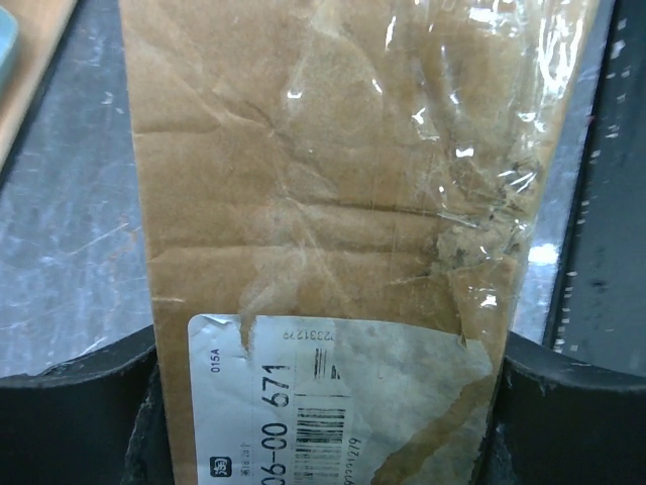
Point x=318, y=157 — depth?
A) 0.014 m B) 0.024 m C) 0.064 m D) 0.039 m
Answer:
C)
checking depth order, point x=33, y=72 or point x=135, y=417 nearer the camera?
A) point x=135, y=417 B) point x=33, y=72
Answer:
A)
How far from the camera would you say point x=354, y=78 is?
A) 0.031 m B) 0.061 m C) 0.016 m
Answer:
B)
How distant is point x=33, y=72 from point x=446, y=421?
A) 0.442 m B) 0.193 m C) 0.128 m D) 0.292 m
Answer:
A)
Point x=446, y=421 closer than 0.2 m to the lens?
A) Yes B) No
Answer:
A)
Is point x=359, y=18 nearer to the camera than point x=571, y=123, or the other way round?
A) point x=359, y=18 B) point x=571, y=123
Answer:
A)
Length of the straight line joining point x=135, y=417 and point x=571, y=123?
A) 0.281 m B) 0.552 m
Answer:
A)
